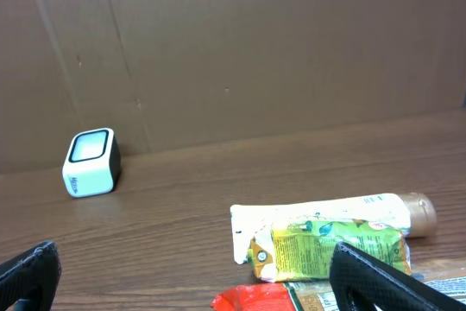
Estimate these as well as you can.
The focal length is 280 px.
forward reach from the fingertips to the packet at 291,250:
130 millimeters.
the packet at 291,250 lateral side vs the fingertips:
Right.
